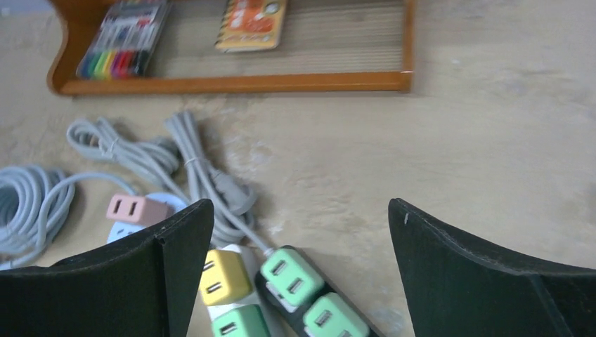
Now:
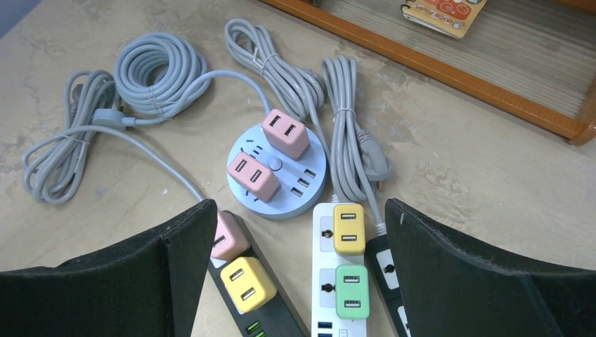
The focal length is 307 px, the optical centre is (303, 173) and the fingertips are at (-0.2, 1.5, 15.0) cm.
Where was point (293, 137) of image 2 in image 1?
[137, 214]
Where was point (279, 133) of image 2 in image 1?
[124, 216]
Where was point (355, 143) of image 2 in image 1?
[210, 187]
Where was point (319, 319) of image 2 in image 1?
out of view
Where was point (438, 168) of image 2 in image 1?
[304, 171]
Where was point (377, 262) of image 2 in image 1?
[269, 291]
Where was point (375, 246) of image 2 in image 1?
[263, 276]
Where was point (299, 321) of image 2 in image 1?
out of view
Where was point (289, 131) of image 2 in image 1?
[133, 210]
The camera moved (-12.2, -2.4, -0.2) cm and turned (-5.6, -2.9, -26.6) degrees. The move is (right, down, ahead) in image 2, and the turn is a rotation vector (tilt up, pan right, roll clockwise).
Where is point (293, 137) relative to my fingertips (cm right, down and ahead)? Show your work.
Match in image 1: (137, 214)
Lens distortion: small
Corrected for the turn = (137, 214) rotated by (5.6, 2.9, 26.6) degrees = (162, 111)
Disparity in x = 162 - 293 = -131 px
Pixels from centre = 162 - 303 = -141 px
Depth = (focal length * move right - pixels from centre * move ahead) / disparity = (307 * (-12.2) - (-141) * (-0.2)) / (-131) = (-3745.4 - 28.2) / (-131) = -3773.6 / (-131) = 28.8 cm
Right of the camera = (x - centre x) * depth / focal length = (293 - 303) * 28.8 / 307 = -0.9 cm
Down from the camera = (y - centre y) * depth / focal length = (137 - 173) * 28.8 / 307 = -3.4 cm
From the fingertips = (right, down, depth) - fingertips = (-0.9, -3.4, 28.8) - (-0.2, 1.5, 15.0) = (-0.7, -4.9, 13.8) cm
If I closed now, would that point be between the fingertips? no
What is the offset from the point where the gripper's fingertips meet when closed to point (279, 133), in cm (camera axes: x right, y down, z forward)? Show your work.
Match in image 1: (124, 216)
Lens distortion: small
Corrected for the turn = (124, 216) rotated by (5.6, 2.9, 26.6) degrees = (150, 107)
Disparity in x = 150 - 279 = -129 px
Pixels from centre = 150 - 303 = -153 px
Depth = (focal length * move right - pixels from centre * move ahead) / disparity = (307 * (-12.2) - (-153) * (-0.2)) / (-129) = (-3745.4 - 30.6) / (-129) = -3776 / (-129) = 29.3 cm
Right of the camera = (x - centre x) * depth / focal length = (279 - 303) * 29.3 / 307 = -2.3 cm
Down from the camera = (y - centre y) * depth / focal length = (133 - 173) * 29.3 / 307 = -3.8 cm
From the fingertips = (right, down, depth) - fingertips = (-2.3, -3.8, 29.3) - (-0.2, 1.5, 15.0) = (-2.1, -5.3, 14.3) cm
If I closed now, would that point be between the fingertips? no
